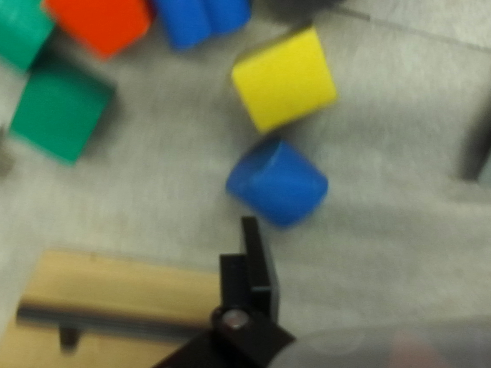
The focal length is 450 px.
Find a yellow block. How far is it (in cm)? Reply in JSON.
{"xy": [281, 74], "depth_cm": 20.4}
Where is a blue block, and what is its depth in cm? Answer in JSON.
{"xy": [278, 183], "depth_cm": 24.7}
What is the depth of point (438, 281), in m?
0.34
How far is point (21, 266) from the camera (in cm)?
35.8
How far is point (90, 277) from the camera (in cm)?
29.9
